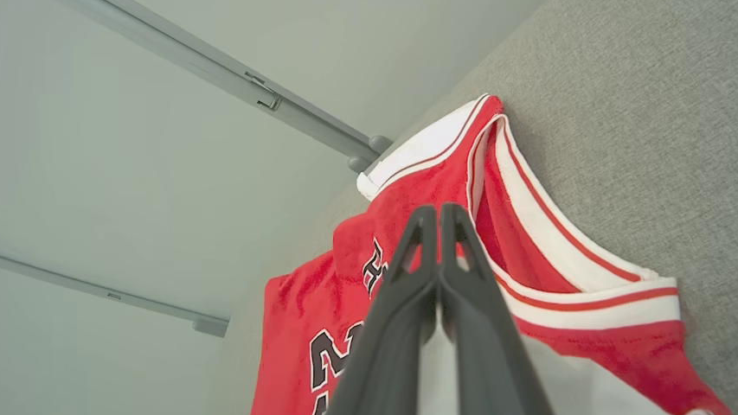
estimated depth of the surface at x=663, y=150: 185 millimetres
camera-to-surface at x=594, y=267 distance: 189 millimetres
the surface at x=17, y=35 ↔ the surface at x=314, y=75 distance: 451 millimetres
